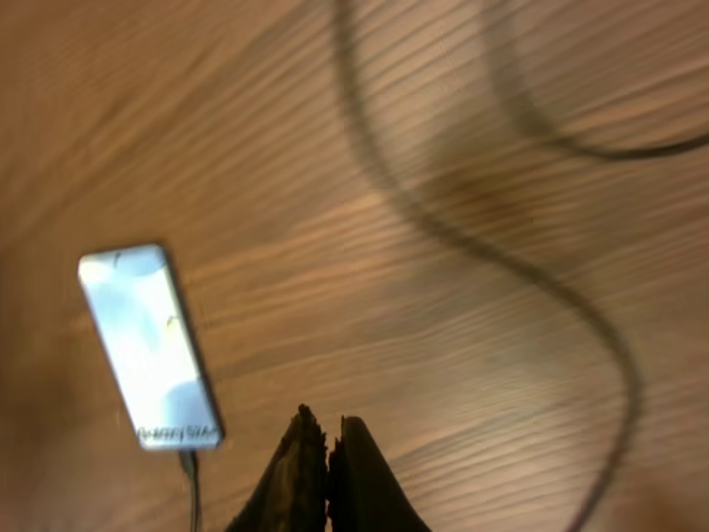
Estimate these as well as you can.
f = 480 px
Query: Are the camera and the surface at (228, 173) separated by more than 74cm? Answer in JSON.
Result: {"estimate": false}
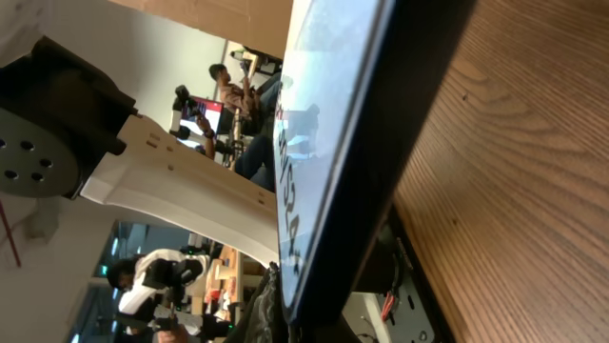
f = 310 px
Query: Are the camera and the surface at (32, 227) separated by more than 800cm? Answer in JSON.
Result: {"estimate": false}
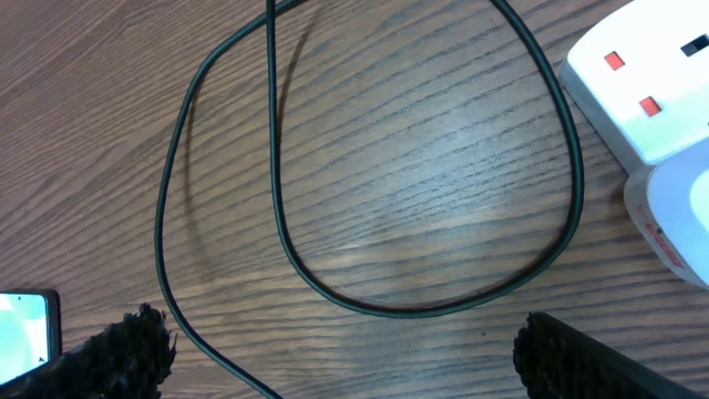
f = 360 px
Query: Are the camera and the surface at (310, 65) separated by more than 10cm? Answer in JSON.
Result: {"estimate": true}
